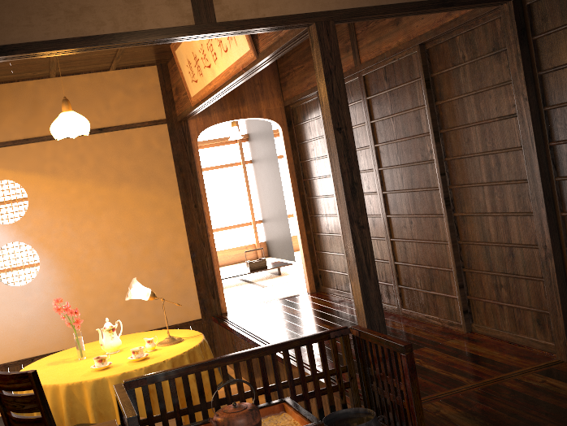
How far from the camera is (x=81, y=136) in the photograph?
6.95 metres

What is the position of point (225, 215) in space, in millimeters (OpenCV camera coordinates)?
(-1298, 44, 16042)

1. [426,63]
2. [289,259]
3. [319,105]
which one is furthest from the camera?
[289,259]

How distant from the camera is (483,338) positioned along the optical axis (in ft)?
15.7

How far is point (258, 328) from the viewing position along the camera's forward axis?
6.35 m

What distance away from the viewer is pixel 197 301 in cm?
730

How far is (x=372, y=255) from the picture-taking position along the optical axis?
364 centimetres

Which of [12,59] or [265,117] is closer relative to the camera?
[12,59]

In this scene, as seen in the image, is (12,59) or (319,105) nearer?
(12,59)

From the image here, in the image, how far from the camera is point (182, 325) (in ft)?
23.8

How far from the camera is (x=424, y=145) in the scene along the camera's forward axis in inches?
201

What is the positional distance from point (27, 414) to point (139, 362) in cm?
77

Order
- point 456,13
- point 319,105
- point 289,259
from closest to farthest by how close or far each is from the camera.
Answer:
point 456,13 → point 319,105 → point 289,259

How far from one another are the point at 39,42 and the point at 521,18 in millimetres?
2516

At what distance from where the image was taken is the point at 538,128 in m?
3.95

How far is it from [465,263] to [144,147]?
11.6 ft

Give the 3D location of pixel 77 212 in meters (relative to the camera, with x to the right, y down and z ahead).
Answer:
(-2.00, 0.00, 6.93)

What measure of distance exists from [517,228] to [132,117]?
412 cm

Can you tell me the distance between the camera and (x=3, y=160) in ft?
22.0

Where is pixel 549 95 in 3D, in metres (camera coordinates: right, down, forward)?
(1.42, -0.63, 3.88)

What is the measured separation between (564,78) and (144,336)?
137 inches

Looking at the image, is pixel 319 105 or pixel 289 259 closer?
pixel 319 105

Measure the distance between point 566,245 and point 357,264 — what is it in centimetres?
122
